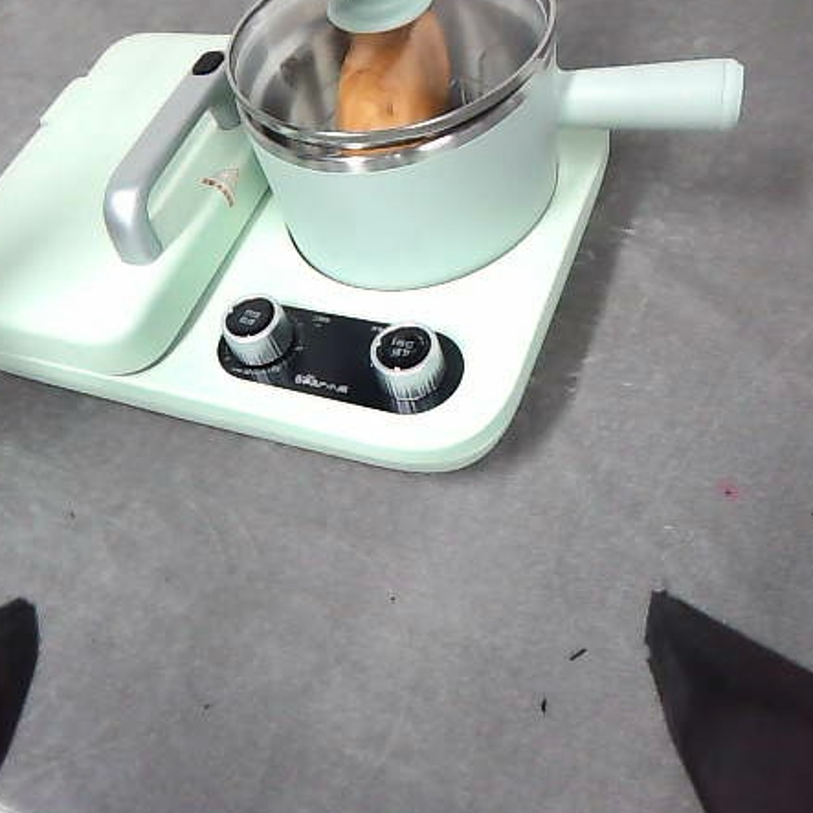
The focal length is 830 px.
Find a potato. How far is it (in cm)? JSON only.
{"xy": [386, 76], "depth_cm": 39.3}
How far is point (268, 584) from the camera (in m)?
0.420
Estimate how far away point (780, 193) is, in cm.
47.7
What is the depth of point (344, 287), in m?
0.445
